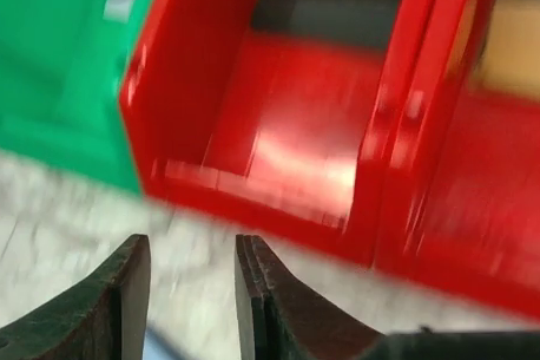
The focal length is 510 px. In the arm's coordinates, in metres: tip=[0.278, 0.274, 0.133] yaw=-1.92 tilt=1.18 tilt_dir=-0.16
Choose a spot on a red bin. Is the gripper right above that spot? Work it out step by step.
Red bin: at (259, 110)
Where the gripper would land: (302, 274)
Error right in the image: about -0.018 m
Error up in the image: about 0.089 m
Image right, in the arm's axes = (cos(yaw), sin(yaw)) = (cos(-1.92), sin(-1.92)) = (-0.342, -0.940)
Image up, in the arm's axes = (-sin(yaw), cos(yaw)) = (0.940, -0.342)
Move = error right * image right + error up * image up = -0.018 * (-0.342, -0.940) + 0.089 * (0.940, -0.342) = (0.090, -0.014) m
New position = tip + move = (0.278, 0.274) + (0.090, -0.014) = (0.368, 0.260) m
Distance to move = sqrt(0.090^2 + (-0.014)^2) = 0.091 m
Lined up (within 0.02 m)? 0.091 >= 0.02, so no
